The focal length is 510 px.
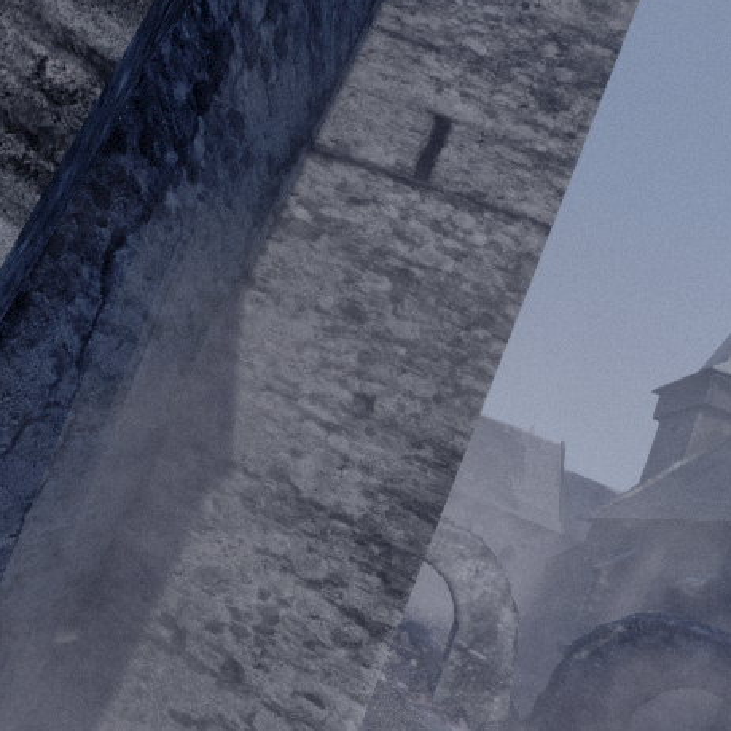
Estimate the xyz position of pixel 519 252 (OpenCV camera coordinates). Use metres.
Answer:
(1.46, -1.05, 5.09)

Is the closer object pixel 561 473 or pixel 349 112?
pixel 349 112

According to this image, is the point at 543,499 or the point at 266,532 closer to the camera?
the point at 266,532

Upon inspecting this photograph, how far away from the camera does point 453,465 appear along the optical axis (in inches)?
177

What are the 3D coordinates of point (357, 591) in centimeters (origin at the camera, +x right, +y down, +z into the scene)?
(-7, 193, 419)

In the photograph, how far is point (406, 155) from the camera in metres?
5.37

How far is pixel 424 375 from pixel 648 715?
13.5 m

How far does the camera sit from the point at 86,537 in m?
3.67

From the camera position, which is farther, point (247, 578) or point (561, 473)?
point (561, 473)

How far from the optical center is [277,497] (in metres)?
4.38

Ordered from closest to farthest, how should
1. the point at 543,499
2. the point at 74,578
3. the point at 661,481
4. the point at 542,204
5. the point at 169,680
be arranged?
the point at 74,578
the point at 169,680
the point at 542,204
the point at 661,481
the point at 543,499

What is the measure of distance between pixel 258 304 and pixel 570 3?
4.66m

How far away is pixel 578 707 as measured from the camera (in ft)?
33.7

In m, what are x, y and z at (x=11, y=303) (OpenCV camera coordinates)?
(-1.65, -0.28, 2.28)

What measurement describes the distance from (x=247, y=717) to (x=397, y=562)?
1741mm

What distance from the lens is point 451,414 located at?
4.63m

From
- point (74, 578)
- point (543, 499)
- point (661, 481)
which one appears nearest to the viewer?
point (74, 578)

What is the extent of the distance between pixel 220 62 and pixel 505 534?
30.9 meters

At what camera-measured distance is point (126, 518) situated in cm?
420

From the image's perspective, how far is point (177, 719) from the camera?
3865 mm

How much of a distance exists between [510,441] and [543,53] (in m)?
31.7

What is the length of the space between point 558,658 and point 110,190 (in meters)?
19.8

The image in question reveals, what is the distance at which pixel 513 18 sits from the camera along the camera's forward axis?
5.85 metres
